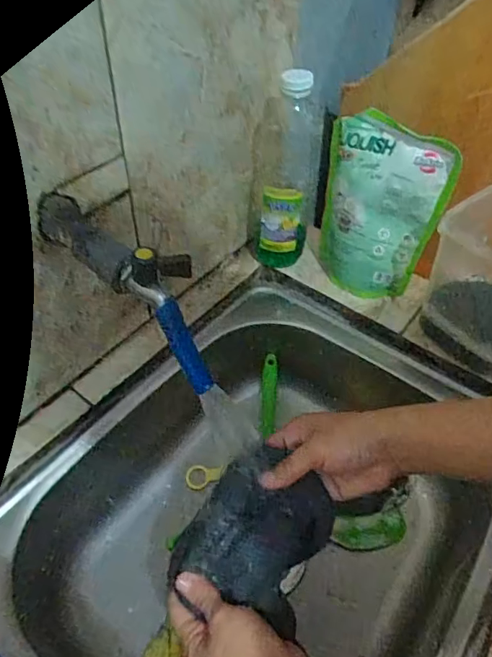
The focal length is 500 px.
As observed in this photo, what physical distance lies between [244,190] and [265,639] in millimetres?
455

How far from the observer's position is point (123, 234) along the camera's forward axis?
1.511ft

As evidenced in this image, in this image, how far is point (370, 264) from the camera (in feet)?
1.916

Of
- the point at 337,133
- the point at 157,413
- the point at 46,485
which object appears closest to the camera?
the point at 46,485

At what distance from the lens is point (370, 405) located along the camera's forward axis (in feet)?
1.989

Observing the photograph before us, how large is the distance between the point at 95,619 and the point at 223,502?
0.223 m

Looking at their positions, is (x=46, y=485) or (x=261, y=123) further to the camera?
(x=261, y=123)

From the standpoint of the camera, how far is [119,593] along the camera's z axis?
532 mm

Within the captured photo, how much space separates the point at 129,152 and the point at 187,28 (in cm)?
11.1

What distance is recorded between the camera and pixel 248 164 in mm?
571

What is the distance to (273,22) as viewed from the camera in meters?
0.496

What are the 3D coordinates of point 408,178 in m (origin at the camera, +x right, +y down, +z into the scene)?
(0.165, -0.151, 0.502)

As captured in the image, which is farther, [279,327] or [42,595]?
[279,327]

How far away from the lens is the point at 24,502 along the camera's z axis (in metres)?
0.456

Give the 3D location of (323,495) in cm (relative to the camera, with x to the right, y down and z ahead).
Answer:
(6.3, 13.6, 40.3)

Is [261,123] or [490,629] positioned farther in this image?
[261,123]

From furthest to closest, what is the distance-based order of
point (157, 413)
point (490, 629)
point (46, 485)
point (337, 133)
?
point (157, 413) > point (337, 133) > point (46, 485) > point (490, 629)

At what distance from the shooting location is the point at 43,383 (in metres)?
0.479

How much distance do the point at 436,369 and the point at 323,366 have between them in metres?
0.134

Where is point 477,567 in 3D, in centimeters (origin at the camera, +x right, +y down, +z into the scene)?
(21.7, 22.3, 46.3)

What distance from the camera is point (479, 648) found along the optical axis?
1.253ft

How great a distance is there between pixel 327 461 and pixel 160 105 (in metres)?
0.329

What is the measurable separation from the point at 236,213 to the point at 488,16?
1.097 feet
